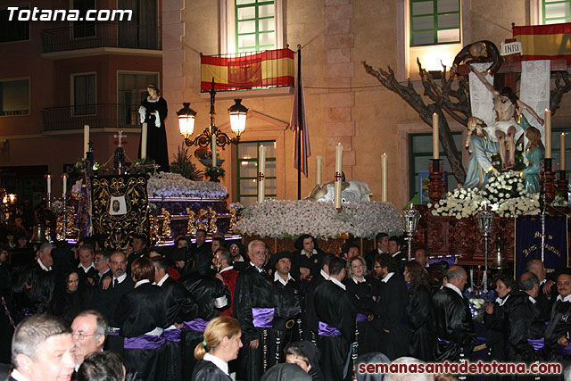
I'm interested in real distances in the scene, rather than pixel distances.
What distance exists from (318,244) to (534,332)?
5.63 meters

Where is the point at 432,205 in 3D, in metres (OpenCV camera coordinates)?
(2.32, 0.24, 11.95)

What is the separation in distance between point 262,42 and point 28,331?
17.6 metres

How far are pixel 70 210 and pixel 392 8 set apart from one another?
31.8 ft

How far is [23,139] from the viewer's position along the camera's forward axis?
98.8 feet

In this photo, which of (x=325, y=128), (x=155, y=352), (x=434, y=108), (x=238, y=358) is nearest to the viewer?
(x=155, y=352)

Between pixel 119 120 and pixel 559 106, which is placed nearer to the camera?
pixel 559 106

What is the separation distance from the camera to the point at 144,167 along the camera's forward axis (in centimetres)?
1370

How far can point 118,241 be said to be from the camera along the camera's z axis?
12.8m

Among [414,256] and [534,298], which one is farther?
[414,256]

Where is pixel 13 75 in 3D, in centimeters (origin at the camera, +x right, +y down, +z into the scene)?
(-1082, -458, 3014)

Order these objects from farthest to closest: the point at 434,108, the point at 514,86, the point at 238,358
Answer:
the point at 434,108 → the point at 514,86 → the point at 238,358

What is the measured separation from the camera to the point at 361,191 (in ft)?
46.5

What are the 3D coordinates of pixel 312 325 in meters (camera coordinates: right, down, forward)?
(0.29, 1.46, 8.20)

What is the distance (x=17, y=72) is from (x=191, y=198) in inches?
750

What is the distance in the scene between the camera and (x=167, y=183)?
1360 centimetres

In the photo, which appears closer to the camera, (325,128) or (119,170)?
(119,170)

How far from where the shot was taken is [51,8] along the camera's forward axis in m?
29.4

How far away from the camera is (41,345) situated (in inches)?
152

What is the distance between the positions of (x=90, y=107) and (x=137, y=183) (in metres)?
17.4

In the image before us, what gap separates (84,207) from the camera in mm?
13336

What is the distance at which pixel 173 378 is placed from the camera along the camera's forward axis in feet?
25.5

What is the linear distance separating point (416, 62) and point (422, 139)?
1924 millimetres
